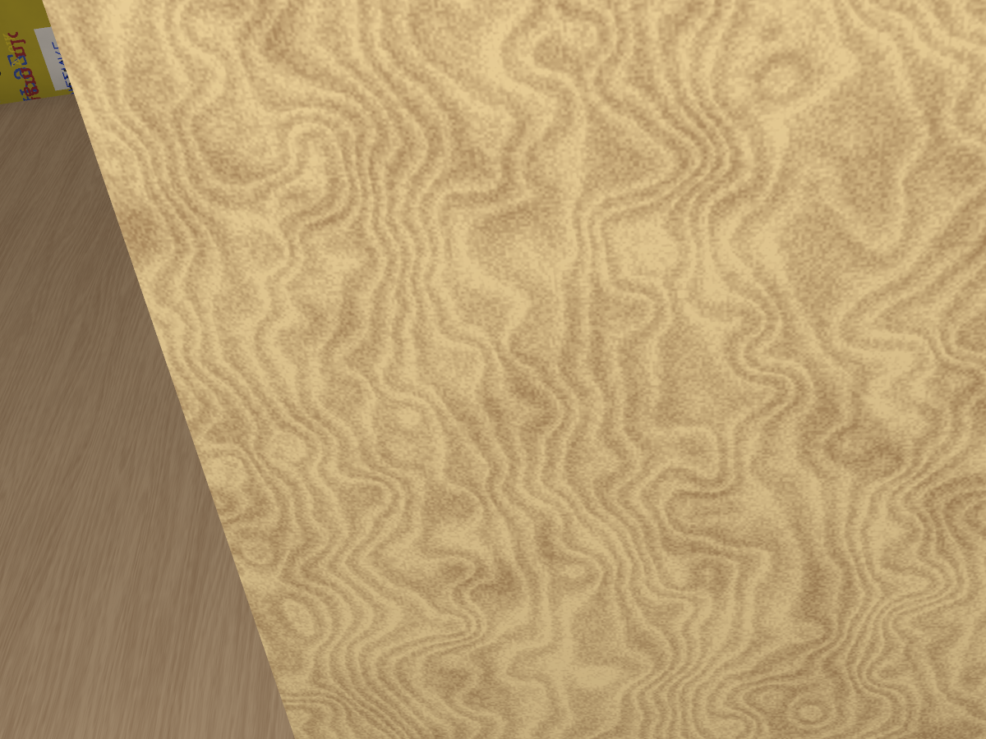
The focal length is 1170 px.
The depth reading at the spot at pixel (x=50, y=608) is 633 millimetres.
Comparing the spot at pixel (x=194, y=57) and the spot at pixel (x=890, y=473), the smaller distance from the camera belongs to the spot at pixel (x=194, y=57).
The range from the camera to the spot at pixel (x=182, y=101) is 140 millimetres.
